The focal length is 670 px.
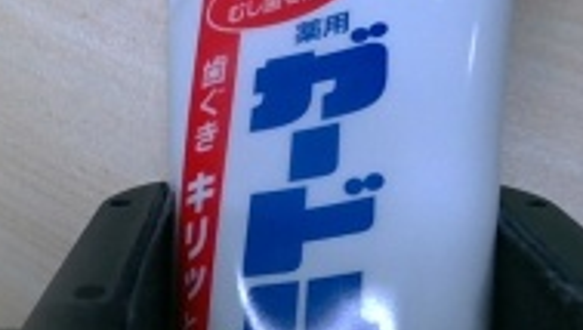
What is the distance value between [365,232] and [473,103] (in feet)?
0.07

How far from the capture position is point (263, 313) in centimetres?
7.9

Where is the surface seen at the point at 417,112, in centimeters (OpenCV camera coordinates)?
(1.5, -0.6, 8.3)

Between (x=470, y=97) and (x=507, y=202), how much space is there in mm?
15

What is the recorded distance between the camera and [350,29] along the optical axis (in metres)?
0.09

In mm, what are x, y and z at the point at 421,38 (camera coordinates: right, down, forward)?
(16, -16, 85)

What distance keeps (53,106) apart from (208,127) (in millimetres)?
49

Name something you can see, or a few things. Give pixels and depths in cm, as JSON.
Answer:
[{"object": "white toothpaste tube", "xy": [350, 239], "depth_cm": 7.9}]

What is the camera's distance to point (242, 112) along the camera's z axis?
0.09m

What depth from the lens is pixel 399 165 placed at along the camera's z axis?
0.267 ft

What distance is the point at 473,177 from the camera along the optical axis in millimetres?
81

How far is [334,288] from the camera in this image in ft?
0.26

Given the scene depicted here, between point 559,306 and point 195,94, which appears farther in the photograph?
point 195,94

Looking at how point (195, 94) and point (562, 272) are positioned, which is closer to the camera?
point (562, 272)

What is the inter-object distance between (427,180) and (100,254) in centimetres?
3.9

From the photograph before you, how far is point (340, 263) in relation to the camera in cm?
7.9

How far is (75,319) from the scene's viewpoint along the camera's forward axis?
6.5cm
